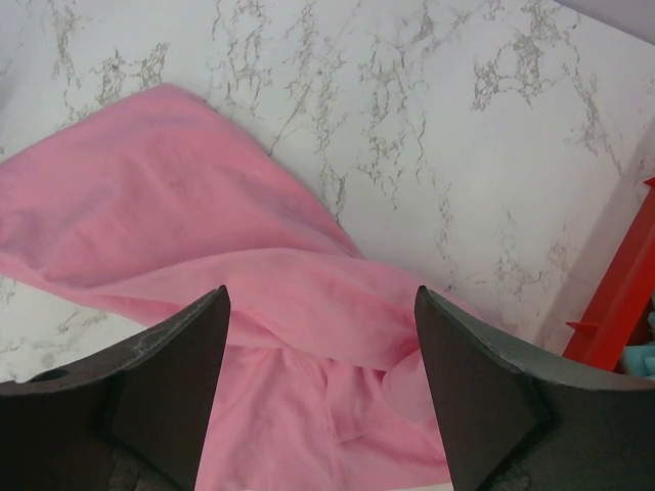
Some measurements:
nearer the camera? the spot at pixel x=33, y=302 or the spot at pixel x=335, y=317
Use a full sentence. From the camera's viewpoint, the closer of the spot at pixel x=33, y=302 and the spot at pixel x=335, y=317 is the spot at pixel x=335, y=317.
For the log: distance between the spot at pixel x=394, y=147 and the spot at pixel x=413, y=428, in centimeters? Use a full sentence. The actual distance between the spot at pixel x=394, y=147 and the spot at pixel x=413, y=428 is close to 24.7cm.
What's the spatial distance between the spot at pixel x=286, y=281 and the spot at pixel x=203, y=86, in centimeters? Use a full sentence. In the real scene, the spot at pixel x=286, y=281 and the spot at pixel x=203, y=86 are separated by 21.9cm, point to point.
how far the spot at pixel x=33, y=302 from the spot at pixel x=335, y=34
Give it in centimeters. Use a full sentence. Going straight from the spot at pixel x=33, y=302 to the spot at pixel x=335, y=34 covers 38.4cm.
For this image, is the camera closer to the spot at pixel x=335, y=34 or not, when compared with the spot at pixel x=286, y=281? No.
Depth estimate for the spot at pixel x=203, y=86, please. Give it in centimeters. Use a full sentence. The distance between the lens and the spot at pixel x=203, y=86 is 39.0cm.
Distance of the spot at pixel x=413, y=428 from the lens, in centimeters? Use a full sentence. From the viewpoint of this photo, the spot at pixel x=413, y=428 is 33.3cm away.
